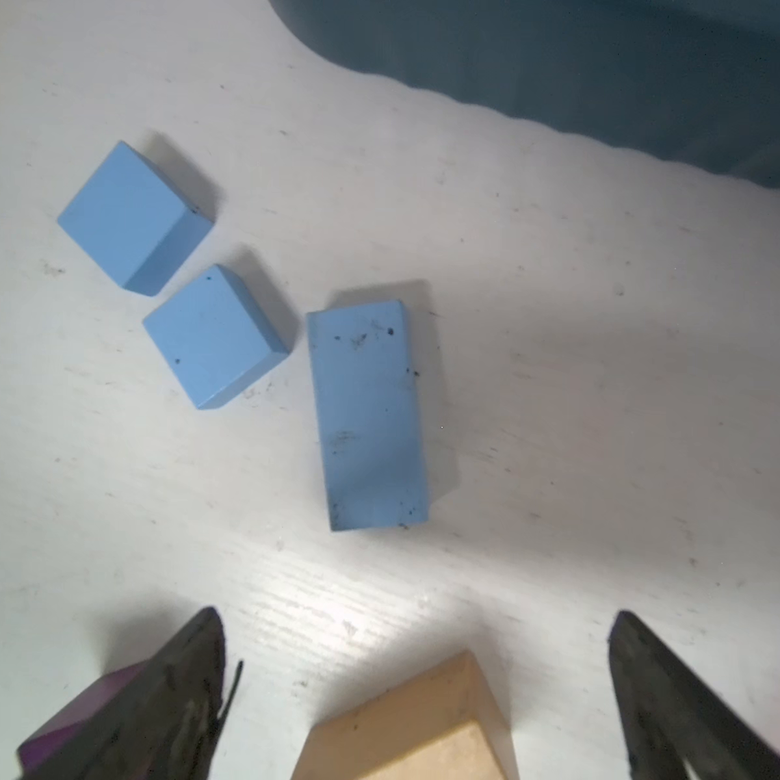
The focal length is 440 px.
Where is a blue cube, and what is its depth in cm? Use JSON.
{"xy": [128, 218], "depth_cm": 12.8}
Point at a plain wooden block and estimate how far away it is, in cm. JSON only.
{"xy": [431, 729], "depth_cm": 11.2}
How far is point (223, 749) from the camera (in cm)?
14.3
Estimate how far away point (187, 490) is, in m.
0.143
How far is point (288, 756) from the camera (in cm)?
14.2
